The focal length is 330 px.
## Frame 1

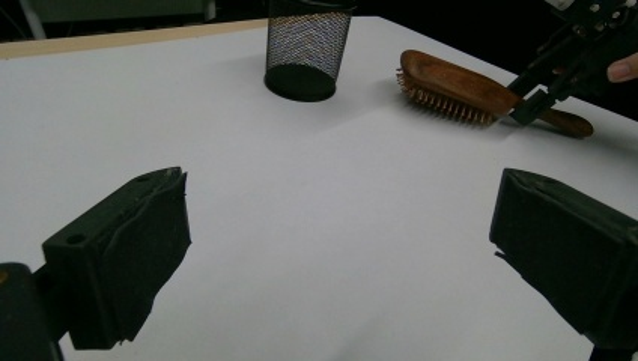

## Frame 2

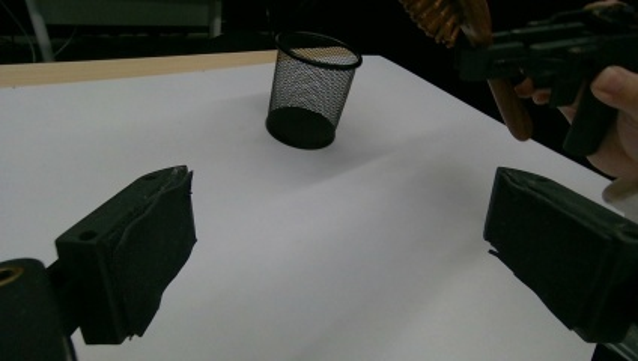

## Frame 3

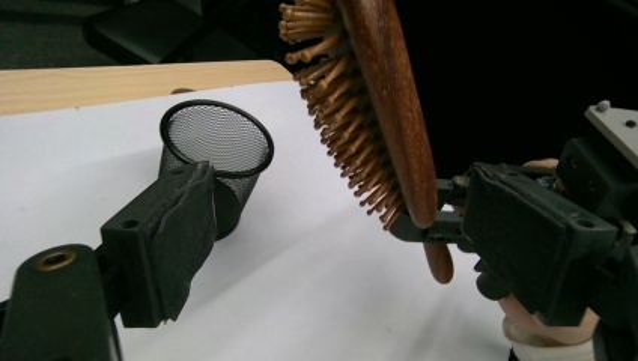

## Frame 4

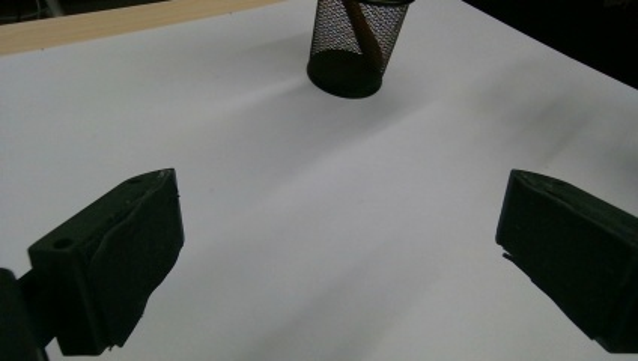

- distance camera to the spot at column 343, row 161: 277mm
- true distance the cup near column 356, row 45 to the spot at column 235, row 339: 251mm
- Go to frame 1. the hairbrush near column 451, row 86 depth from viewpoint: 335mm
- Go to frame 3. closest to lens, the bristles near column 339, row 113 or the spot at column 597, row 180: The bristles near column 339, row 113
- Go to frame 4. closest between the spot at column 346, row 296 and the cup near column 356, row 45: The spot at column 346, row 296
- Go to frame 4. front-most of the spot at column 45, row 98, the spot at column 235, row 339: The spot at column 235, row 339
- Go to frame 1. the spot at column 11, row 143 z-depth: 236mm
